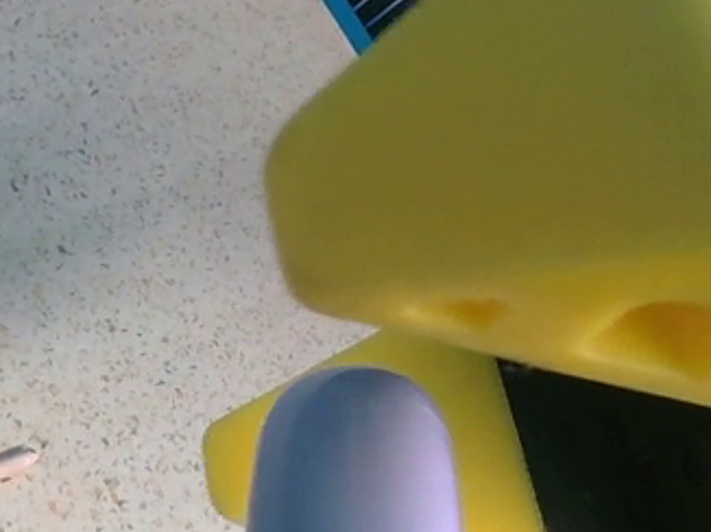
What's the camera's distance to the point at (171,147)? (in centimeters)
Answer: 44.0
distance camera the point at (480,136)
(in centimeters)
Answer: 5.6
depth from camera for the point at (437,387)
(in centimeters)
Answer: 15.1
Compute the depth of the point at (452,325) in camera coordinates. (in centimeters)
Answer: 6.2
